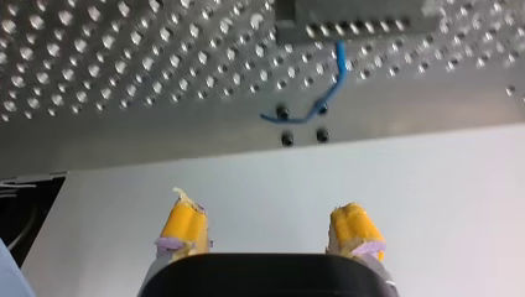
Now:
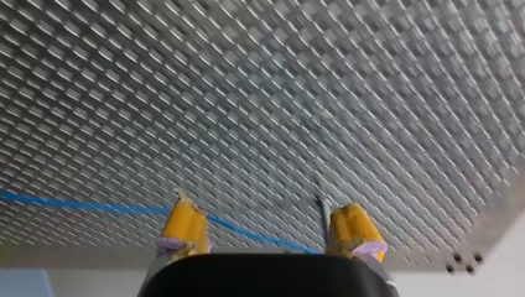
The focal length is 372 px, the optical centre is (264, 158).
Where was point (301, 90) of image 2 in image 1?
out of view
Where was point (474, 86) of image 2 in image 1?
out of view
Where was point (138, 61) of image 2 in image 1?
out of view
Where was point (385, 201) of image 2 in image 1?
out of view
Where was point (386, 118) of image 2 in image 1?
out of view
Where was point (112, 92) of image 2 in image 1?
out of view
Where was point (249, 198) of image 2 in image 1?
out of view
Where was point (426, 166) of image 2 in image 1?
out of view
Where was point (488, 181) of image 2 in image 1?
out of view
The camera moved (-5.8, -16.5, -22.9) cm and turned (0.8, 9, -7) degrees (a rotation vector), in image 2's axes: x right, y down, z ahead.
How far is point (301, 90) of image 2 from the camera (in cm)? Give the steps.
Same point in image 1: out of view, so can't triangulate
Depth by eye ≈ 33.2 cm
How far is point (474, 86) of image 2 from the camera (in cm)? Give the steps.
Same point in image 1: out of view, so can't triangulate
Depth by eye ≈ 33.1 cm
